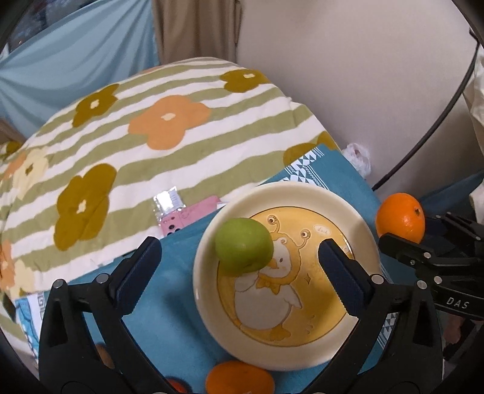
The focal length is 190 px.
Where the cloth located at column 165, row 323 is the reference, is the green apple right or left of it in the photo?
right
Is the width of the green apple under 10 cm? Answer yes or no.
Yes
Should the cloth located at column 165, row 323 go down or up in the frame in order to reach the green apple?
up
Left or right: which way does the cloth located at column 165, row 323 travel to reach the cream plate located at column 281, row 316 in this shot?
right
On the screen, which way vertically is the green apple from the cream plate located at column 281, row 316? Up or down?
up
